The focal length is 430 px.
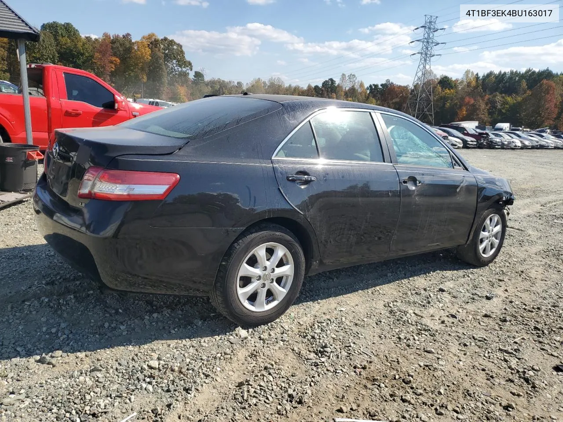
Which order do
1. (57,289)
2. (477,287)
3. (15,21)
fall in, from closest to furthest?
(57,289)
(477,287)
(15,21)

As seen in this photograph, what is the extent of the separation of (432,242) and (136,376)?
2.89 meters

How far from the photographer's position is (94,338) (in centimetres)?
278

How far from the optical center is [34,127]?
7715 millimetres

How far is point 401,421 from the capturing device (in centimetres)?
227

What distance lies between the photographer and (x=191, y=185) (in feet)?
8.57

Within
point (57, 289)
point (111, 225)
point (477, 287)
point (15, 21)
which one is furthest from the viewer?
point (15, 21)

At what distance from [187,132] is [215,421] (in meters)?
1.80

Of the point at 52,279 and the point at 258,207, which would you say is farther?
the point at 52,279

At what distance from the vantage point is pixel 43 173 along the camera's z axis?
3.35 m

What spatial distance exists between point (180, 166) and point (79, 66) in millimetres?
74401

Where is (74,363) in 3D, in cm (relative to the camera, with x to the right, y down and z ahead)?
(-122, 90, 252)

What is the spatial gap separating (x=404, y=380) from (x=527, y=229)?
17.3ft

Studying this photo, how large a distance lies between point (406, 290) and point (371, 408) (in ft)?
6.02

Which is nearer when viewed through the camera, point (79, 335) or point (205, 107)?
point (79, 335)

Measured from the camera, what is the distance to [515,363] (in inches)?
114

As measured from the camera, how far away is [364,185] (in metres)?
3.43

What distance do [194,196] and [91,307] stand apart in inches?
49.8

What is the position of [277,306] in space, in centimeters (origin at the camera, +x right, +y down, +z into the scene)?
(-3, 69, 312)

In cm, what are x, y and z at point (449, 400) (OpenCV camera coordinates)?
(97, 109, 247)

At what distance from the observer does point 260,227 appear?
2918 millimetres

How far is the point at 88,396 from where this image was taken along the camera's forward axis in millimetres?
2242

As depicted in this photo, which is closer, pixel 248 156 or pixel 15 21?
pixel 248 156
